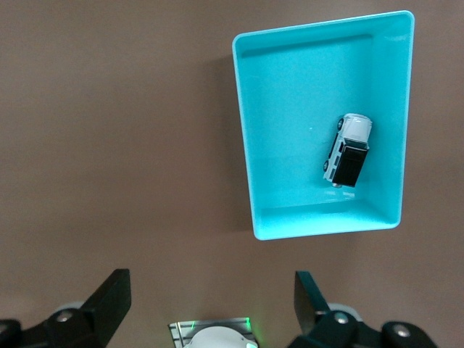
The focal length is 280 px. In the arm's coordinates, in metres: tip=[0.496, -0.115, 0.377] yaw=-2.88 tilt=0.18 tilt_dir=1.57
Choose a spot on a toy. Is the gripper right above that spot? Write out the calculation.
Toy: pixel (350, 148)
Spot straight below the gripper: (235, 148)
Gap right in the picture: about 0.197 m
Gap up in the picture: about 0.009 m
Picture right, in the arm's axes = (cos(yaw), sin(yaw)) = (cos(-2.88), sin(-2.88)) = (-0.966, -0.259)
Picture up, in the arm's axes = (-sin(yaw), cos(yaw)) = (0.259, -0.966)
Move = gap right * picture right + gap up * picture up = 0.197 * (-0.966, -0.259) + 0.009 * (0.259, -0.966) = (-0.188, -0.060) m
Target = tip + move = (0.496, -0.115) + (-0.188, -0.060) = (0.308, -0.175) m
Length of the move = sqrt((-0.188)^2 + (-0.060)^2) = 0.197 m
Lined up (within 0.02 m)? 0.197 >= 0.02, so no
